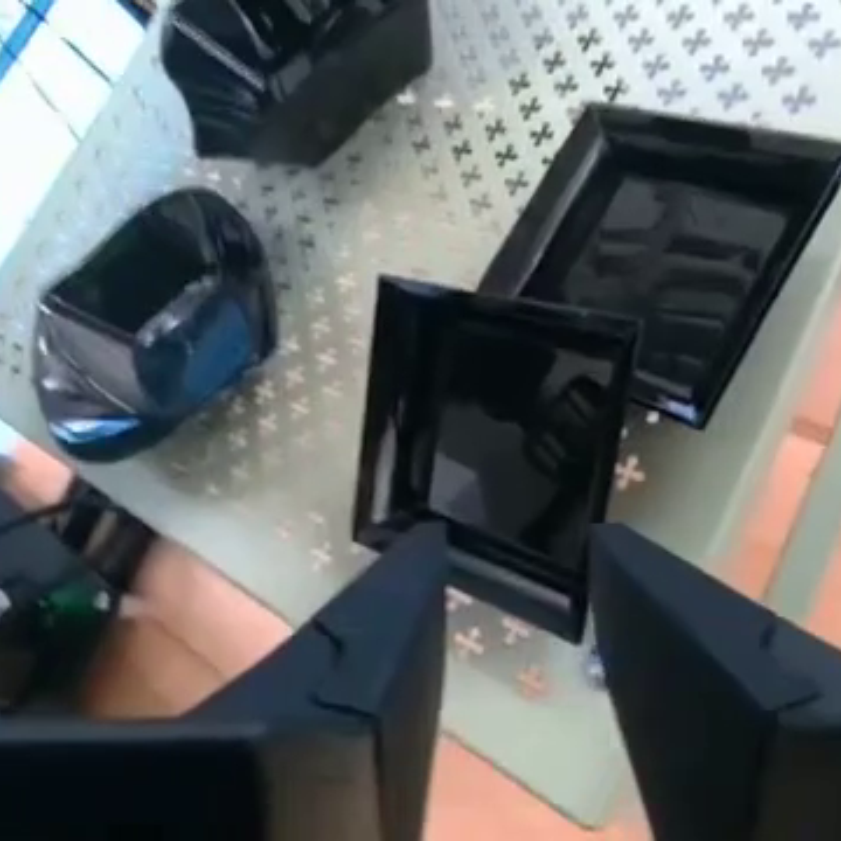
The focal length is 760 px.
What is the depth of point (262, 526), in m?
0.200
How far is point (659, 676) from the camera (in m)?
0.079
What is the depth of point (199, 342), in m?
0.212
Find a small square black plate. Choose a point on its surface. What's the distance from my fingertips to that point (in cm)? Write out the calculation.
Where the fingertips would meet: at (530, 554), depth ≈ 10.9 cm
Small square black plate: at (501, 372), depth ≈ 15.3 cm
Forward = object depth − fingertip depth = 15.3 − 10.9 = 4.4 cm
Right of the fingertips ≈ -0.2 cm
Down from the fingertips ≈ -2.9 cm
Total distance = √(forward² + right² + down²) = √(4.4² + (-0.2)² + (-2.9)²) = 5.3 cm
